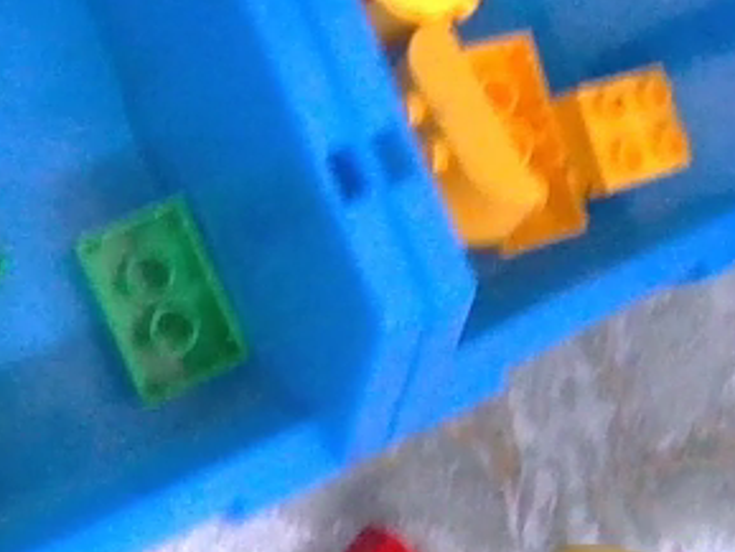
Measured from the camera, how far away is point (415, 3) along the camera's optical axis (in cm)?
29.5

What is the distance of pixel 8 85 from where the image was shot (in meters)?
0.28

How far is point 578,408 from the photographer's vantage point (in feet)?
1.13

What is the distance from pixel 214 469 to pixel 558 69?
190 millimetres

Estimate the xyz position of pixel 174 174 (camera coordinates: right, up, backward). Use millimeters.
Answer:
(-55, 29, -277)

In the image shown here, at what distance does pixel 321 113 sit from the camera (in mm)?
196

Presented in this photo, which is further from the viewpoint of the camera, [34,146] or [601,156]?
[601,156]

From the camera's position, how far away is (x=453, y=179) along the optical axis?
0.29m

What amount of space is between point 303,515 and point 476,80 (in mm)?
139

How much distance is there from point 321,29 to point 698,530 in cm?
24.2

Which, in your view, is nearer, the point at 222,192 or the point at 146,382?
the point at 222,192

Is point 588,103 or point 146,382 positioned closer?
point 146,382

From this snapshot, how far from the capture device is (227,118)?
225mm

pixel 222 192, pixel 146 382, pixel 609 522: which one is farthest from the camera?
pixel 609 522

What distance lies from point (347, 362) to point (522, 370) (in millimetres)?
132

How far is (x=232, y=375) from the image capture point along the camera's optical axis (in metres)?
0.28

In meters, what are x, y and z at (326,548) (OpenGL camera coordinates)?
(-0.013, -0.082, -0.306)

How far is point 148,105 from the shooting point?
27.4 cm

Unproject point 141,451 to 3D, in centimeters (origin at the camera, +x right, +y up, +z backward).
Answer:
(-6.4, -4.9, -27.8)

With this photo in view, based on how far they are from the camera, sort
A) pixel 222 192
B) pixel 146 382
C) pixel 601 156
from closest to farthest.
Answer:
1. pixel 222 192
2. pixel 146 382
3. pixel 601 156

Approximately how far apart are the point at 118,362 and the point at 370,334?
106 millimetres

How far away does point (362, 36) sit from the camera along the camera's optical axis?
0.660 feet

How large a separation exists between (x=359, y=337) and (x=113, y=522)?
0.247 ft
